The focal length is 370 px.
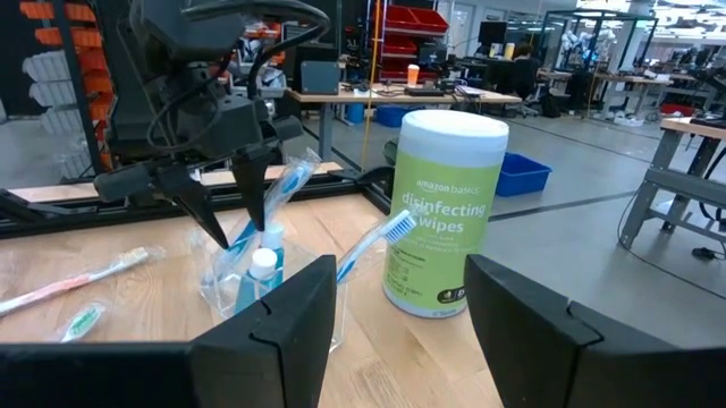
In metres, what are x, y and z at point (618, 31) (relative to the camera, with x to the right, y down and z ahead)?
(3.836, -2.640, 5.490)

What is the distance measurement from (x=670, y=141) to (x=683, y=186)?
0.26 metres

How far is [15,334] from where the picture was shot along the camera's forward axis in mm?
346

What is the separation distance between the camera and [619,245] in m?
2.40

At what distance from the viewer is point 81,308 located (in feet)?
1.26

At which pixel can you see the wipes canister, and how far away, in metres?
(446,215), 0.353 metres

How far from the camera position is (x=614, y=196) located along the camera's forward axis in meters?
3.18

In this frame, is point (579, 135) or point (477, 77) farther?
point (579, 135)

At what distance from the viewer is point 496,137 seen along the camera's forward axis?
1.091 ft

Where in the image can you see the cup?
(245, 282)

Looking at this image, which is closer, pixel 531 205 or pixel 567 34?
pixel 531 205

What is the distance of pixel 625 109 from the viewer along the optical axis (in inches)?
228.16

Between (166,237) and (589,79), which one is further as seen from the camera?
(589,79)

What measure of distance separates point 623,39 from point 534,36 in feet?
4.50

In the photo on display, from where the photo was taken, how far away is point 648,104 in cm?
569.1

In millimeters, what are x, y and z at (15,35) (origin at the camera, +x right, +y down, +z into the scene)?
(-2976, -1443, 3097)

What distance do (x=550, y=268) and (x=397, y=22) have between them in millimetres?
3745

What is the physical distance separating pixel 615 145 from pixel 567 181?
208.9 cm

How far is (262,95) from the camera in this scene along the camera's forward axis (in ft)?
6.74
